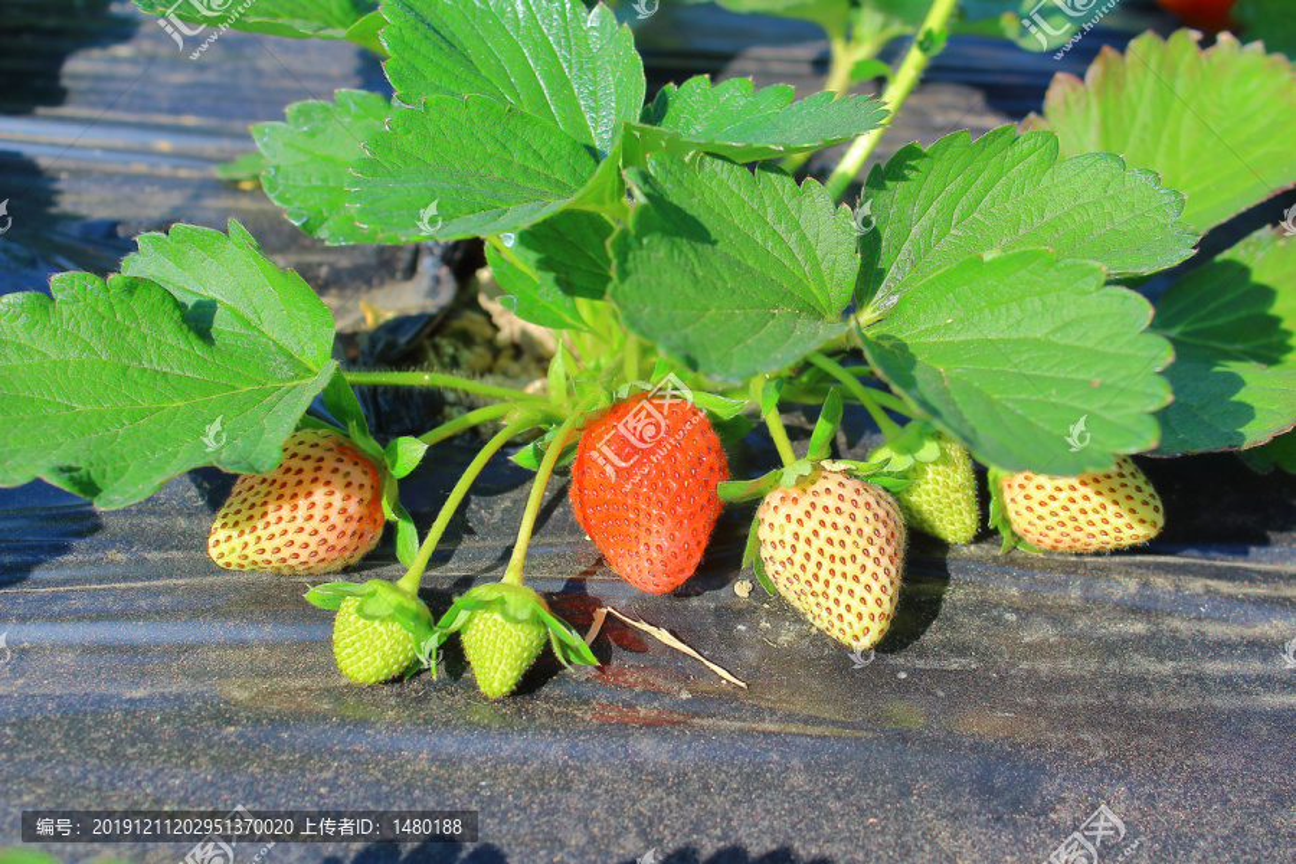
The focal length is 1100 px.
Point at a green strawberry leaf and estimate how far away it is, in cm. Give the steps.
Pixel: (1013, 210)
Opposite edges: (874, 213), (1182, 205)
Size in pixels = sqrt((1182 - 874)**2 + (213 - 205)**2) = 308 px
True size ~ 6.5 cm
Distance = focal length * true size / size in pixels = 1100 * 6.5 / 308 = 23.2 cm
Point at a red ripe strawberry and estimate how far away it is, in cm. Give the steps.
Pixel: (650, 488)
Opposite edges: (650, 399), (650, 592)
Size in pixels = 592 - 399 = 193 px
True size ~ 4.0 cm
Distance = focal length * true size / size in pixels = 1100 * 4.0 / 193 = 22.8 cm
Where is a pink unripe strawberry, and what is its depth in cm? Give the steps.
Pixel: (303, 510)
Opposite edges: (210, 555), (380, 471)
Size in pixels = sqrt((380 - 210)**2 + (555 - 471)**2) = 190 px
True size ~ 4.0 cm
Distance = focal length * true size / size in pixels = 1100 * 4.0 / 190 = 23.2 cm
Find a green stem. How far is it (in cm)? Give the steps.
Pixel: (438, 383)
Opposite edges: (343, 373), (547, 396)
Size in pixels = sqrt((547 - 343)**2 + (396 - 373)**2) = 205 px
True size ~ 4.7 cm
Distance = focal length * true size / size in pixels = 1100 * 4.7 / 205 = 25.2 cm
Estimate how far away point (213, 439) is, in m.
0.211
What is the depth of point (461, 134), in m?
0.217
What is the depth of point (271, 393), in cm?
22.3
